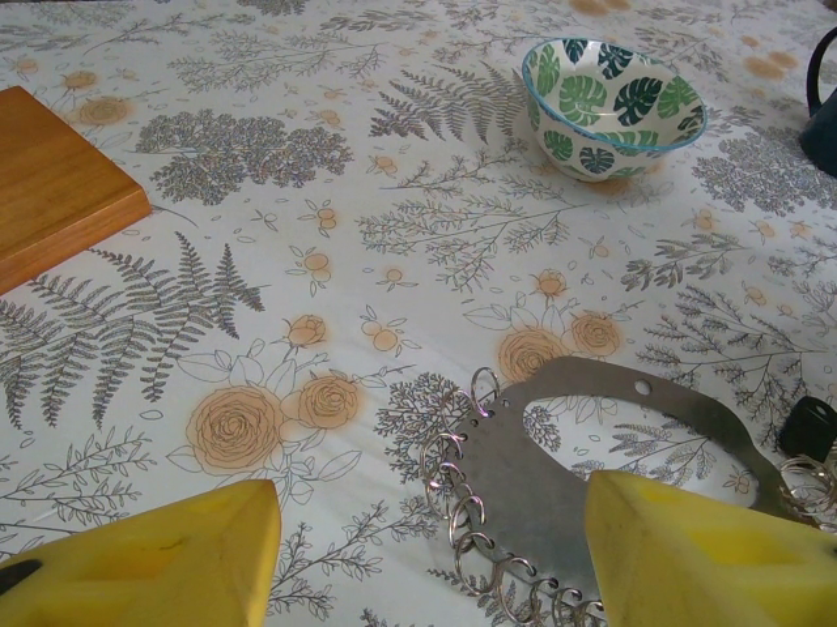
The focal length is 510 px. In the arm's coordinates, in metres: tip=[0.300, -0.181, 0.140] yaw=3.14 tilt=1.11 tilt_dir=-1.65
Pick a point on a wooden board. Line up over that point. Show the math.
Wooden board: at (66, 196)
Going straight down, the gripper lands at: (380, 602)
Offset right in the picture ≈ -0.171 m
Offset up in the picture ≈ 0.176 m
Picture right, in the arm's axes = (cos(yaw), sin(yaw)) = (cos(3.14), sin(3.14)) = (-1.000, 0.002)
Picture up, in the arm's axes = (-sin(yaw), cos(yaw)) = (-0.002, -1.000)
Move = offset right · picture right + offset up · picture up = -0.171 · (-1.000, 0.002) + 0.176 · (-0.002, -1.000) = (0.171, -0.176) m
Target = tip + move = (0.300, -0.181) + (0.171, -0.176) = (0.471, -0.357) m
Distance to move = √(0.171² + (-0.176)²) = 0.245 m
Lined up already (within 0.02 m)? 0.245 ≥ 0.02, so no
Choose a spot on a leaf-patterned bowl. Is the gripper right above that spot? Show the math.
Leaf-patterned bowl: at (611, 110)
Going straight down, the gripper lands at: (380, 602)
Offset right in the picture ≈ 0.154 m
Offset up in the picture ≈ 0.317 m
Picture right, in the arm's axes = (cos(yaw), sin(yaw)) = (cos(3.14), sin(3.14)) = (-1.000, 0.002)
Picture up, in the arm's axes = (-sin(yaw), cos(yaw)) = (-0.002, -1.000)
Move = offset right · picture right + offset up · picture up = 0.154 · (-1.000, 0.002) + 0.317 · (-0.002, -1.000) = (-0.155, -0.317) m
Target = tip + move = (0.300, -0.181) + (-0.155, -0.317) = (0.145, -0.498) m
Distance to move = √((-0.155)² + (-0.317)²) = 0.353 m
Lined up (within 0.02 m)? 0.353 ≥ 0.02, so no
